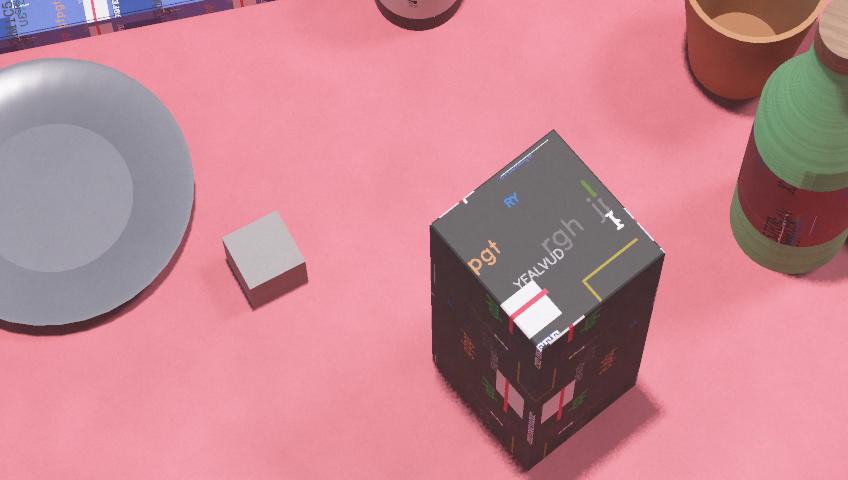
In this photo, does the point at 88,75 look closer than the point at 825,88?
No

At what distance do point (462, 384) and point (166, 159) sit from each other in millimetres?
189

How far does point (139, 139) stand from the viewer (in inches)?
53.54

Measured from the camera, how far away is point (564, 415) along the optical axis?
1265 mm

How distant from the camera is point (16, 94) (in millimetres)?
1367

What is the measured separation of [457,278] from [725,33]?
20.7 cm

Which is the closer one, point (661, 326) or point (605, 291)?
point (605, 291)

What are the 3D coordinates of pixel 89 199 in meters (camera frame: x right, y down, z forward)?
(-0.167, -0.020, 1.356)

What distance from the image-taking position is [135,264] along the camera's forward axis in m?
1.335

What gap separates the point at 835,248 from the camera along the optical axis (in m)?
1.329

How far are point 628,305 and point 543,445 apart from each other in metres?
0.137

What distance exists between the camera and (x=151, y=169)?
1.355 m

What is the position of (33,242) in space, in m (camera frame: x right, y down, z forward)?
(-0.194, 0.001, 1.349)

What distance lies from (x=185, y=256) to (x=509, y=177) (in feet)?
0.828

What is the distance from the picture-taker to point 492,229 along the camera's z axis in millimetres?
1146

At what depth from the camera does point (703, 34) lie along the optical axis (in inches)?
51.40
